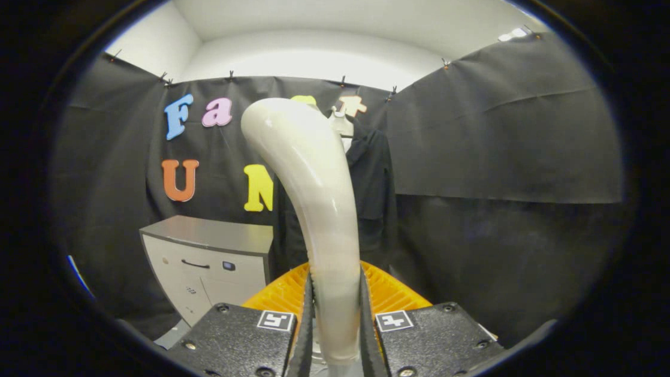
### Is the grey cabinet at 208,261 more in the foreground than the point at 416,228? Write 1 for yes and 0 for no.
1

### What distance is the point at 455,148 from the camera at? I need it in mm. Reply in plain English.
The point at 455,148 lies at roughly 581 mm from the camera.

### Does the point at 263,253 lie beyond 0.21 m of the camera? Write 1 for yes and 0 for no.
1

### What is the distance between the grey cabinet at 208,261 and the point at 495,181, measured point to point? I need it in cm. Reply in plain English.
From the grey cabinet at 208,261 to the point at 495,181 it is 92.1 cm.

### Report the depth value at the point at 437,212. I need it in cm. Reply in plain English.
The camera is separated from the point at 437,212 by 67.0 cm.

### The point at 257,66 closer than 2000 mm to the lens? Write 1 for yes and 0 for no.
1

